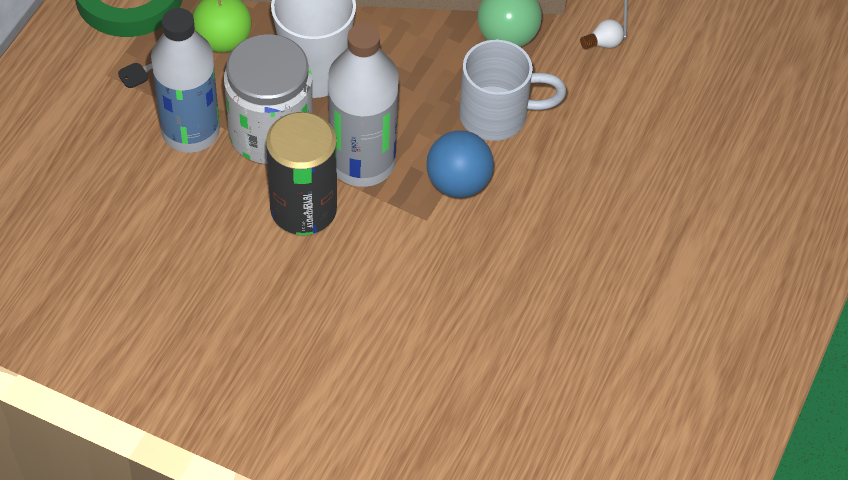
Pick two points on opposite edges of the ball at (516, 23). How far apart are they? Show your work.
Physical span: about 6.4 cm
Opposite edges: (478, 23), (540, 23)
Apparent span = 540 - 478 = 62 px
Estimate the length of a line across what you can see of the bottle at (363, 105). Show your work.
Physical span: about 6.5 cm
Opposite edges: (329, 105), (397, 105)
Apparent span = 397 - 329 = 68 px
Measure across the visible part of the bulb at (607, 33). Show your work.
Physical span: about 3.5 cm
Opposite edges: (589, 34), (623, 33)
Apparent span = sqrt((623 - 589)^2 + (34 - 33)^2) = 34 px
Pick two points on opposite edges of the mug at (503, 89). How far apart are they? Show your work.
Physical span: about 9.6 cm
Opposite edges: (470, 131), (529, 58)
Apparent span = sqrt((529 - 470)^2 + (131 - 58)^2) = 94 px
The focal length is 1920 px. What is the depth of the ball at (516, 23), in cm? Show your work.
Depth = focal length * physical span / apparent span = 1920 * 6.4 / 62 = 198.2 cm
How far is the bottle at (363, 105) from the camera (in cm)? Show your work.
Depth = focal length * physical span / apparent span = 1920 * 6.5 / 68 = 183.5 cm
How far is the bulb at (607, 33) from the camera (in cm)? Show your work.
Depth = focal length * physical span / apparent span = 1920 * 3.5 / 34 = 197.6 cm
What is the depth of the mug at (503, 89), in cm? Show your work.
Depth = focal length * physical span / apparent span = 1920 * 9.6 / 94 = 196.1 cm
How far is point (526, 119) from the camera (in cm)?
197.6
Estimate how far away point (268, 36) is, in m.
1.88
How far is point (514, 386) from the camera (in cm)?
180.6
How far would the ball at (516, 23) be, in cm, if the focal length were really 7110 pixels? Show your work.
Depth = focal length * physical span / apparent span = 7110 * 6.4 / 62 = 733.9 cm
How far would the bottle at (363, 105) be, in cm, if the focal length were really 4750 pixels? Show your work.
Depth = focal length * physical span / apparent span = 4750 * 6.5 / 68 = 454.0 cm
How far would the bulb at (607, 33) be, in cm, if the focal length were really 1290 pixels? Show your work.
Depth = focal length * physical span / apparent span = 1290 * 3.5 / 34 = 132.8 cm
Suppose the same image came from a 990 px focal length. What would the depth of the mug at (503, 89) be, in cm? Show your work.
Depth = focal length * physical span / apparent span = 990 * 9.6 / 94 = 101.1 cm
